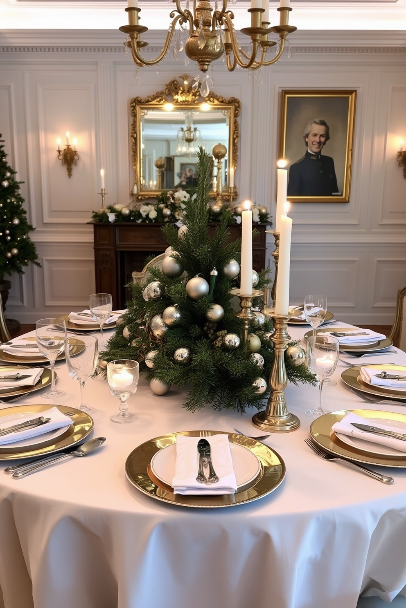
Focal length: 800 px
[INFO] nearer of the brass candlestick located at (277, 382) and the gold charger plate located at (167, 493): gold charger plate
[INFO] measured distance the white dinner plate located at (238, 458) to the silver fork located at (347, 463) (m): 0.22
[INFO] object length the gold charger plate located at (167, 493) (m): 0.31
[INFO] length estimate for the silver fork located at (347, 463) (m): 0.20
